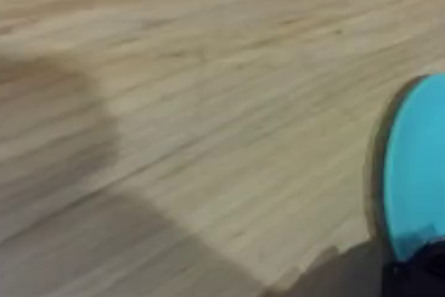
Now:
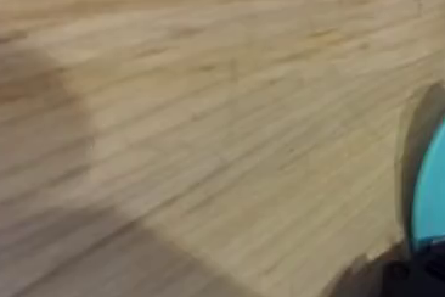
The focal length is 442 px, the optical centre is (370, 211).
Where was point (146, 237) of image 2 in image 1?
[119, 199]
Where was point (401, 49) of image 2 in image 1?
[379, 33]
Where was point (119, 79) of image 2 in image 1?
[93, 65]
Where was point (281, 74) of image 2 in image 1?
[249, 59]
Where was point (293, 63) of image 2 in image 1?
[261, 49]
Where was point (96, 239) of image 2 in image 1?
[74, 198]
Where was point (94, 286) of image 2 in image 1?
[73, 237]
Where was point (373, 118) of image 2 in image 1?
[348, 99]
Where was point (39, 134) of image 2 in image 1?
[23, 111]
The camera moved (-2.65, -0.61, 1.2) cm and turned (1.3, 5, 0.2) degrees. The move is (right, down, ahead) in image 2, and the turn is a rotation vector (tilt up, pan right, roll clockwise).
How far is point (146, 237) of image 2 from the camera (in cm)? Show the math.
Match in image 1: (119, 199)
Lens distortion: small
Without the rotation = (119, 199) rotated by (-1.3, -5, -0.2) degrees = (65, 210)
Disparity in x = 65 - 146 = -81 px
Pixels from centre = 65 - 370 = -305 px
Depth = (focal length × move right - pixels from centre × move ahead) / disparity = (442 × (-2.65) - (-305) × 1.2) / (-81) = (-1171.3 - (-366)) / (-81) = -805.3 / (-81) = 9.9 cm
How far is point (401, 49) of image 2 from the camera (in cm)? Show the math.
Match in image 1: (379, 33)
Lens distortion: small
Without the rotation = (379, 33) rotated by (-1.3, -5, -0.2) degrees = (340, 44)
Disparity in x = 340 - 401 = -61 px
Pixels from centre = 340 - 370 = -30 px
Depth = (focal length × move right - pixels from centre × move ahead) / disparity = (442 × (-2.65) - (-30) × 1.2) / (-61) = (-1171.3 - (-36)) / (-61) = -1135.3 / (-61) = 18.6 cm
